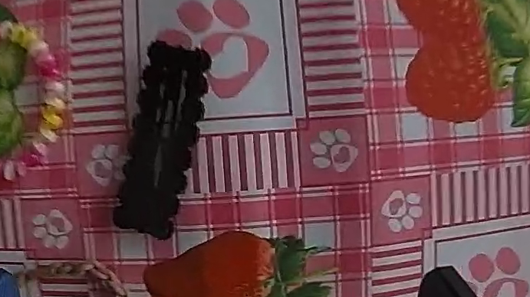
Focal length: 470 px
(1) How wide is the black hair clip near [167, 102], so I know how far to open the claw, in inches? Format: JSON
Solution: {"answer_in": 1.0}
